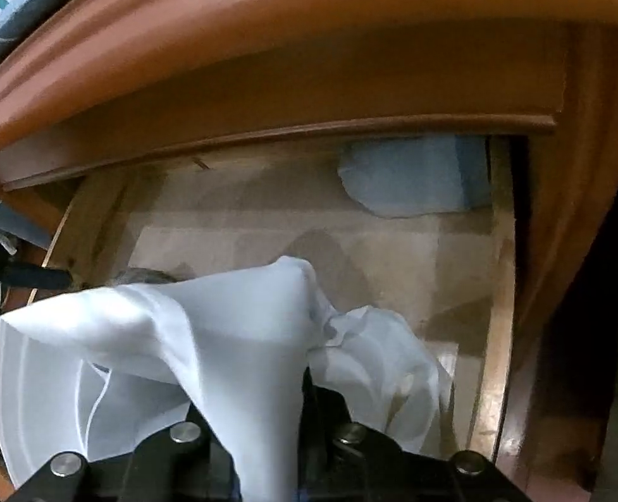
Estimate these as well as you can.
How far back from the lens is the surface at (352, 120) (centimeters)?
Close to 12.5 centimeters.
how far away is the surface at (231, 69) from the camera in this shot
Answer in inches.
The surface at (231, 69) sits about 4.3 inches away.
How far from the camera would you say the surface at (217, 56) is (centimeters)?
I'd estimate 7.0 centimeters.
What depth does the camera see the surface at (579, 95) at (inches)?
Estimated at 3.3 inches.
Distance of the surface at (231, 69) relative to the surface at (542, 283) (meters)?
0.186 meters
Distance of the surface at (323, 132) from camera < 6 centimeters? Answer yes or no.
no
